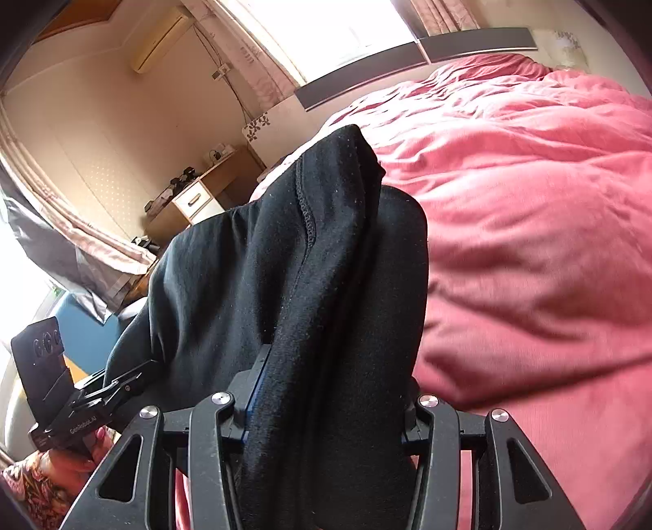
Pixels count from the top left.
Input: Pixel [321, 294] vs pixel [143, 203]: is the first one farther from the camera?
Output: no
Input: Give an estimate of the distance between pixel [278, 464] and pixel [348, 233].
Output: roughly 8.9 centimetres
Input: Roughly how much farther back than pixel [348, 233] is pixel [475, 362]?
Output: Roughly 3.5 centimetres farther from the camera.
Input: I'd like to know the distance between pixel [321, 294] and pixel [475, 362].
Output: That's roughly 11.7 centimetres.
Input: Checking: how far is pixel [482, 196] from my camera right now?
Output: Close to 20.7 centimetres.
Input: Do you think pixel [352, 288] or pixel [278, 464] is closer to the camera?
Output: The nearer one is pixel [278, 464].
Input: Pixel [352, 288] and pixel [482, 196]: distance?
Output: About 20.4 centimetres.
